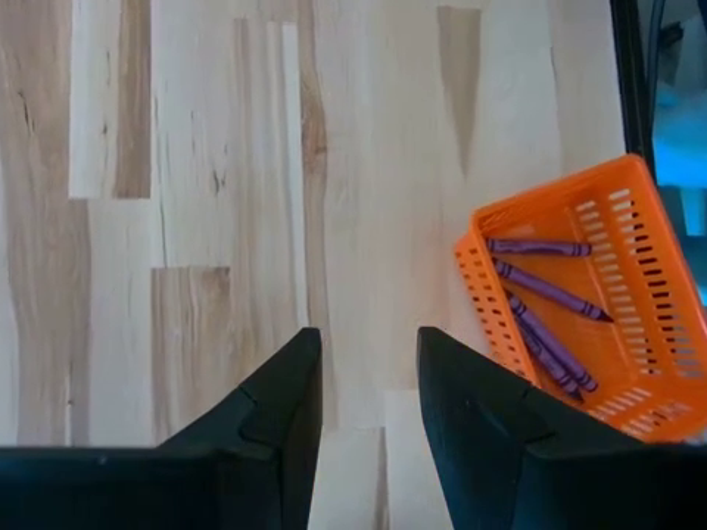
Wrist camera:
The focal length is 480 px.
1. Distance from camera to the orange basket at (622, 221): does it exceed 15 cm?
yes
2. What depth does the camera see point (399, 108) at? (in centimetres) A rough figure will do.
31 cm
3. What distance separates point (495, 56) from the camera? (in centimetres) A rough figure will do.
33 cm
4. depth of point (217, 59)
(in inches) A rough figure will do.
11 in
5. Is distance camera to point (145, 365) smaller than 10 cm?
no
